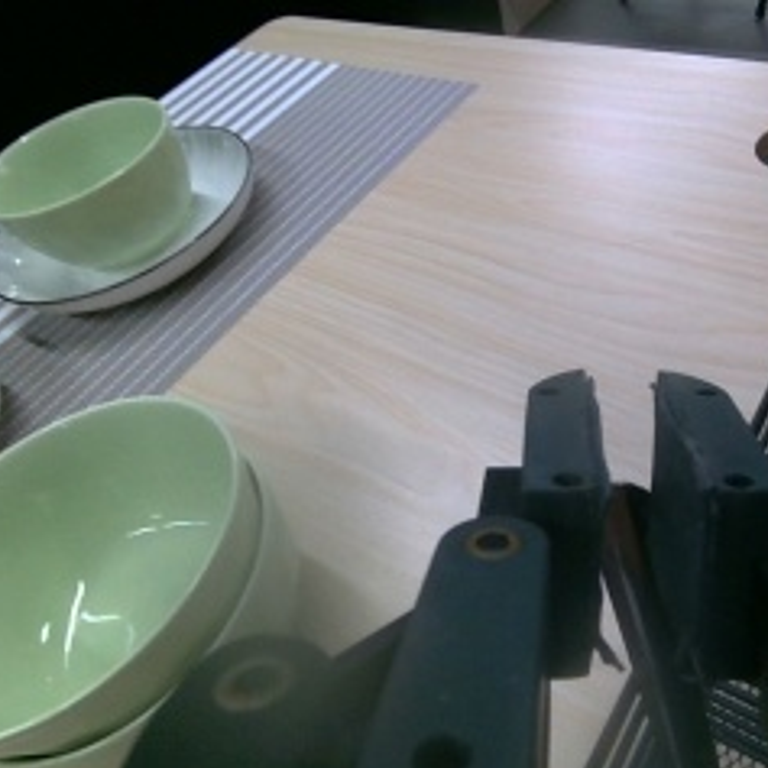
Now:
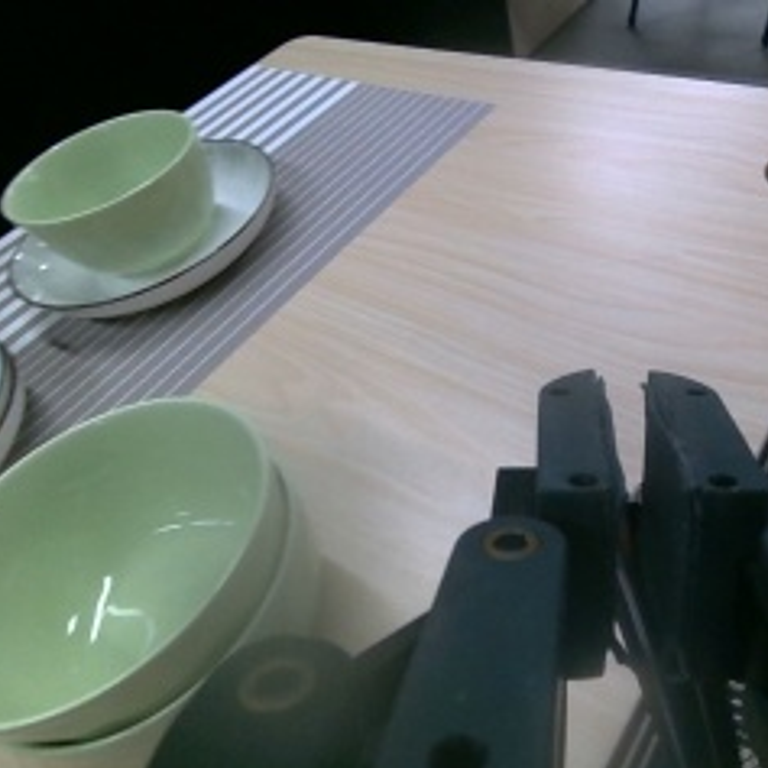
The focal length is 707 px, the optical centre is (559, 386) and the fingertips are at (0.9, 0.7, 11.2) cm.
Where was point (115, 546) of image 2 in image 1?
[87, 550]
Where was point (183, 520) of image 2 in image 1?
[155, 522]
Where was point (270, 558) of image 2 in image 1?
[244, 558]
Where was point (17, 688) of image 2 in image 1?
out of view
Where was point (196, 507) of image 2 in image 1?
[169, 508]
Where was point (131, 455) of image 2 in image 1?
[101, 457]
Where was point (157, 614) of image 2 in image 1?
[133, 618]
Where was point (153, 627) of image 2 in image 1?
[133, 631]
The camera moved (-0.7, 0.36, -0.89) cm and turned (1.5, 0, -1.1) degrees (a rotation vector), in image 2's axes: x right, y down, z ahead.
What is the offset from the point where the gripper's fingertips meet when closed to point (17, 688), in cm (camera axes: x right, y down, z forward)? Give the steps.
Match in image 1: out of view, so can't triangulate
Depth by eye ≈ 23.7 cm
Right of the camera ≈ -18.4 cm
Down from the camera ≈ 10.3 cm
From the fingertips = (right, down, depth) − fingertips = (-18.4, 10.3, 23.7) − (0.9, 0.7, 11.2) = (-19.3, 9.6, 12.5) cm
If I closed now, would that point be between the fingertips? no
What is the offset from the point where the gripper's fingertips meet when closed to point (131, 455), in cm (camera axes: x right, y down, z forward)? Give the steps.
Match in image 1: (101, 457)
Lens distortion: small
Without the rotation = (101, 457) rotated by (-1.5, 0, 1.1) degrees = (98, 467)
Disparity in x = 98 − 131 = -33 px
Pixels from centre = 98 − 559 = -461 px
Depth = (focal length × move right − pixels from centre × move ahead) / disparity = (707 × (-0.7) − (-461) × (-0.89)) / (-33) = (-494.9 − 410.29) / (-33) = -905.19 / (-33) = 27.4 cm
Right of the camera = (x − centre x) × depth / focal length = (131 − 559) × 27.4 / 707 = -16.6 cm
Down from the camera = (y − centre y) × depth / focal length = (455 − 386) × 27.4 / 707 = 2.7 cm
From the fingertips = (right, down, depth) − fingertips = (-16.6, 2.7, 27.4) − (0.9, 0.7, 11.2) = (-17.5, 2.0, 16.2) cm
If I closed now, would that point be between the fingertips? no
